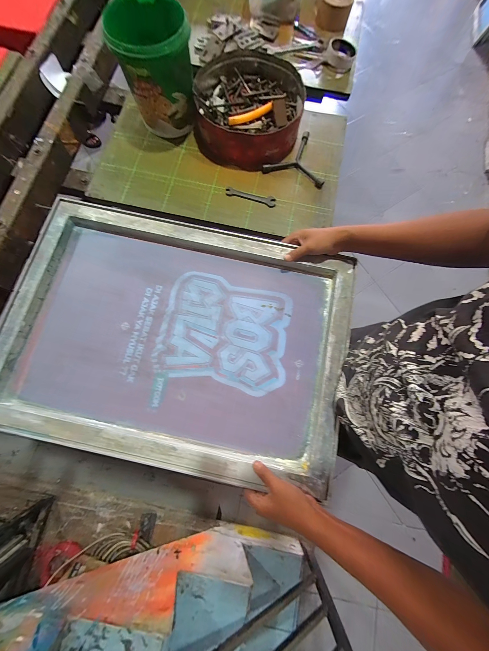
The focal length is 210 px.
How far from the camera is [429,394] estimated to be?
0.809 ft

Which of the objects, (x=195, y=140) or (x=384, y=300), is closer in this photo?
(x=195, y=140)

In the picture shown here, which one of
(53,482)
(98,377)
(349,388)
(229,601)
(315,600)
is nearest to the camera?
(349,388)

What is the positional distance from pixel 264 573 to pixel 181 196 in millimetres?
1593

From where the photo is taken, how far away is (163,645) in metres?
0.64

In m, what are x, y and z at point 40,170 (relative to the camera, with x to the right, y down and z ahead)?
(-0.455, -0.347, 0.475)

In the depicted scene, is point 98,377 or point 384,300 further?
point 384,300

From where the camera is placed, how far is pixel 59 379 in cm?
41.5

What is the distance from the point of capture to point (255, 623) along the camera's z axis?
2.571ft

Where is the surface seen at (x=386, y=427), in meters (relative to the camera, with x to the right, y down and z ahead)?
(0.191, 0.138, 0.286)

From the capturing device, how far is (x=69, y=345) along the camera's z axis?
1.407 ft

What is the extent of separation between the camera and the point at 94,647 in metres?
0.63

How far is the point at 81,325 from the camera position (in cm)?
43.7

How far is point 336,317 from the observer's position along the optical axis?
43.1 centimetres

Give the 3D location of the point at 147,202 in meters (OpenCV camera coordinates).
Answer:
(-0.234, -0.296, 0.514)

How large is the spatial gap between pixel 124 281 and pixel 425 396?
0.55 meters

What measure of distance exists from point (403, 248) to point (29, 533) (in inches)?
72.84

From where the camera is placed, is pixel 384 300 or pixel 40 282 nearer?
pixel 40 282

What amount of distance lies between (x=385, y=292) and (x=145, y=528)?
6.420 ft

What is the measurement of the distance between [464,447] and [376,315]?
1.53m

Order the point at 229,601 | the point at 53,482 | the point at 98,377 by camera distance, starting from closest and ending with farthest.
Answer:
the point at 98,377
the point at 229,601
the point at 53,482

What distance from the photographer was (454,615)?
0.24 metres

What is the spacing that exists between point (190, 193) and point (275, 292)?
0.32 meters
